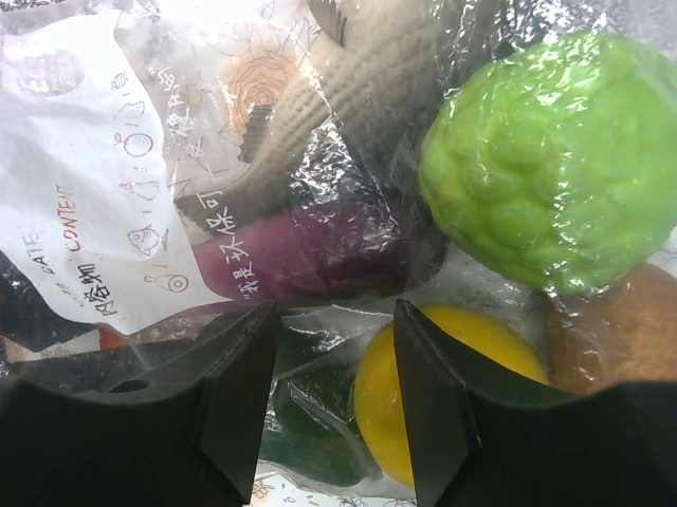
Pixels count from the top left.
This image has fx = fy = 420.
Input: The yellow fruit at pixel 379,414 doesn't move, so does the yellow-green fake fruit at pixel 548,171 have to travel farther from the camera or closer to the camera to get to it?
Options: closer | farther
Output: farther
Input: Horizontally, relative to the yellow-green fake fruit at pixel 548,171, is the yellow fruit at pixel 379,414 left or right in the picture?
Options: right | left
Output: left
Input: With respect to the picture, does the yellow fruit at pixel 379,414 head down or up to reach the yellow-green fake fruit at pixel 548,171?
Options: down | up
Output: up
